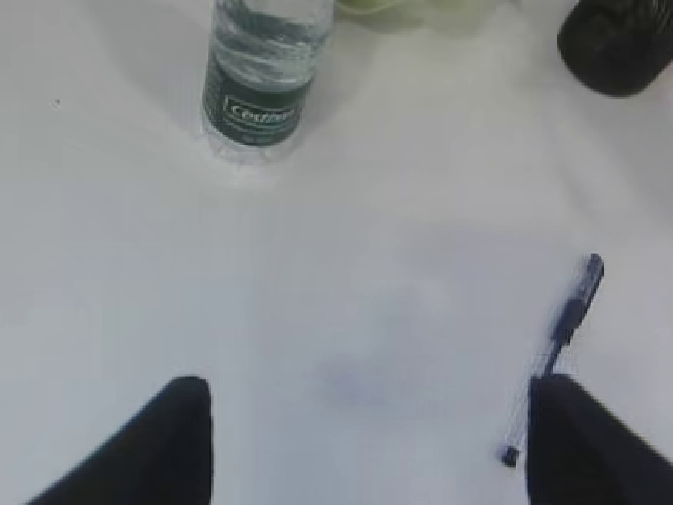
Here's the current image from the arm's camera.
* **distance camera to point x=399, y=481:** 40.3 cm
* **distance camera to point x=627, y=37:** 50.2 cm
* **distance camera to point x=297, y=233:** 44.4 cm
* **distance camera to point x=162, y=213:** 43.0 cm
* **distance camera to point x=8, y=120:** 43.1 cm
* **distance camera to point x=510, y=310:** 45.8 cm
* **point x=46, y=276 z distance from camera:** 40.2 cm
* **line length point x=8, y=120 to point x=162, y=213:** 10.0 cm
